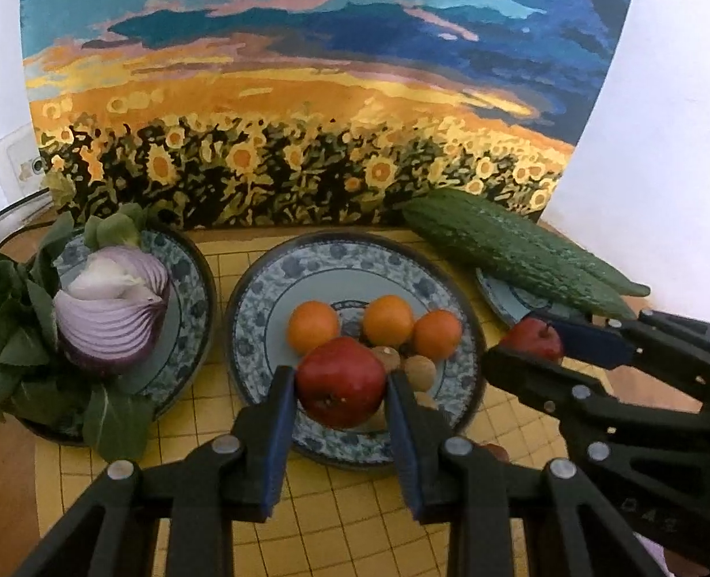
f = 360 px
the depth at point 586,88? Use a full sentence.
The depth of point 586,88 is 248 millimeters.

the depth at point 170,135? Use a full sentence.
The depth of point 170,135 is 205 millimeters.

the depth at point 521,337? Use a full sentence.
The depth of point 521,337 is 138 millimeters.

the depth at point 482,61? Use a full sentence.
The depth of point 482,61 is 219 millimeters.

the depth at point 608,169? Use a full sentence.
The depth of point 608,169 is 321 millimeters.

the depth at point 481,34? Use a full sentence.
The depth of point 481,34 is 200 millimeters.

